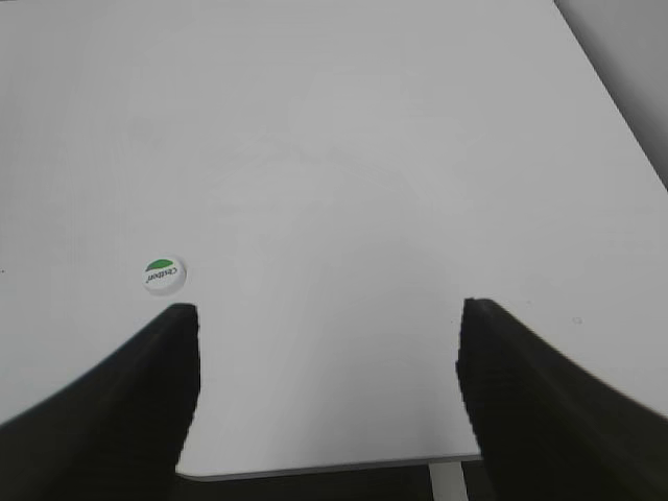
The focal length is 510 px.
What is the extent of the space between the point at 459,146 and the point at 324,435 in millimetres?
287

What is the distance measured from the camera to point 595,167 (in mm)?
463

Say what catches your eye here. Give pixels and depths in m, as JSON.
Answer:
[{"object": "table leg", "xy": [449, 483], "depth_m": 0.336}]

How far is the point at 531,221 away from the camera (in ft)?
1.406

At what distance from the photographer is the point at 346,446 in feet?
1.071

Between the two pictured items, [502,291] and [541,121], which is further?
[541,121]

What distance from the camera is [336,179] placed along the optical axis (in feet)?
1.506

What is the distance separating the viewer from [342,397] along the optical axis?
0.345 metres

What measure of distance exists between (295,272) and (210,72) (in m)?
0.271

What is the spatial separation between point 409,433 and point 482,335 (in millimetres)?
251

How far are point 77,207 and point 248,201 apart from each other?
146 millimetres

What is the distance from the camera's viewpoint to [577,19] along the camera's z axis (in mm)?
620

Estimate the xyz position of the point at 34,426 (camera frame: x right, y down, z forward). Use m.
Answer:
(-0.042, 0.027, 0.072)

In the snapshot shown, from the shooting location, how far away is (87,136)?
494mm

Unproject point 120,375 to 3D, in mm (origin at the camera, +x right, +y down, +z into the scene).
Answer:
(-36, 24, 86)

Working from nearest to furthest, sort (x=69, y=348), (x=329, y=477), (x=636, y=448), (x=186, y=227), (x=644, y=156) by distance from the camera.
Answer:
1. (x=636, y=448)
2. (x=329, y=477)
3. (x=69, y=348)
4. (x=186, y=227)
5. (x=644, y=156)

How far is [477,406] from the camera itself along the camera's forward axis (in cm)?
11.0

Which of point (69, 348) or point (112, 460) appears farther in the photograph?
point (69, 348)
